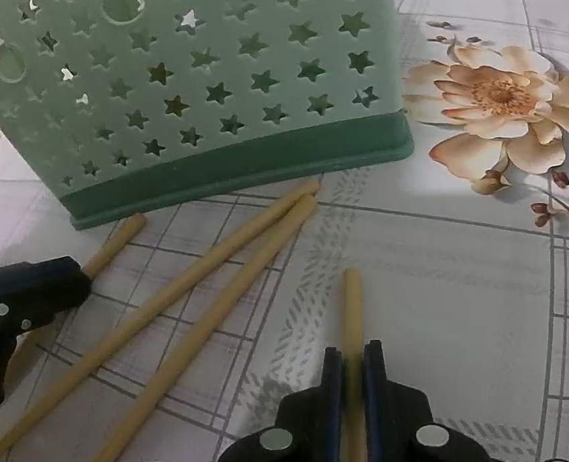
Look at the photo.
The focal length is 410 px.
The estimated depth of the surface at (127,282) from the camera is 18 cm.
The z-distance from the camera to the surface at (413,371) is 12 cm.
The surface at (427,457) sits 7 cm from the camera.
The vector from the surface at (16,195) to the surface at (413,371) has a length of 30 cm.
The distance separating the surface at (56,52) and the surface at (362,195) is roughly 14 cm.
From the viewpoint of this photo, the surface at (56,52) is 13 cm away.
